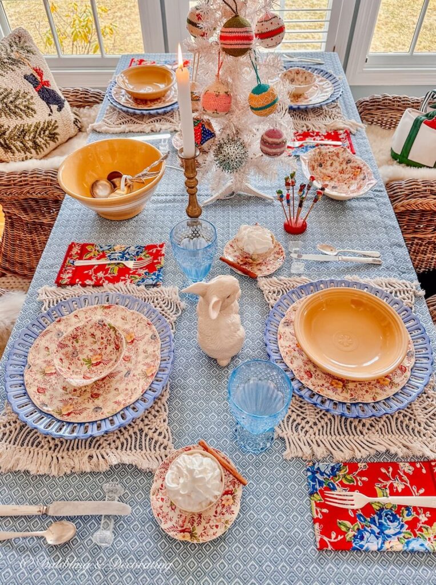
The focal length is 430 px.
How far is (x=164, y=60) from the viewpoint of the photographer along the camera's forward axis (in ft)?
5.92

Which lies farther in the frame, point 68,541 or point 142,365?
point 142,365

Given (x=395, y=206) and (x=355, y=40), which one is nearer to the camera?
(x=395, y=206)

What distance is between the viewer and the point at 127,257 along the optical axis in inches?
42.1

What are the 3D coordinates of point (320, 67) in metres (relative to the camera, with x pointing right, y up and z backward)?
(0.41, 0.89, -1.72)

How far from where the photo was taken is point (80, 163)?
1.19 m

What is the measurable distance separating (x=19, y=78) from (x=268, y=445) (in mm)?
1594

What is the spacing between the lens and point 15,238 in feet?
5.20

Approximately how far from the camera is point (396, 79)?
2.39 metres

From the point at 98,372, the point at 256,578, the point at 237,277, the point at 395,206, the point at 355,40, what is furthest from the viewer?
the point at 355,40

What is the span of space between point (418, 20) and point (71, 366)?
2.42 m

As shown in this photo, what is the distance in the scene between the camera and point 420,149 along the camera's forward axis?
1.57 m

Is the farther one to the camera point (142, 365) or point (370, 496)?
point (142, 365)

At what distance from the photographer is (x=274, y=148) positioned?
1053mm

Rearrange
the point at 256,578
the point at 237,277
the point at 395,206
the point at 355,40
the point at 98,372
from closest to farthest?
the point at 256,578
the point at 98,372
the point at 237,277
the point at 395,206
the point at 355,40

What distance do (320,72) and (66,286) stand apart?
4.25 ft

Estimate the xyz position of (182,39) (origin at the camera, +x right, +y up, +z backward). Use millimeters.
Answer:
(-189, 1327, -2273)

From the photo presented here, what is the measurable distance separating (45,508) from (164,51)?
2308 mm

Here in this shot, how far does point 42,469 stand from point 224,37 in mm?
893

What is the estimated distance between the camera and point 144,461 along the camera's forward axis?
2.36ft

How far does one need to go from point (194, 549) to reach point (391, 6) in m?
2.51

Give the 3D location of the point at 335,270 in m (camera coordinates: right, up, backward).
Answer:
(0.28, 0.05, -1.02)

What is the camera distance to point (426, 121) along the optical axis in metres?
1.52
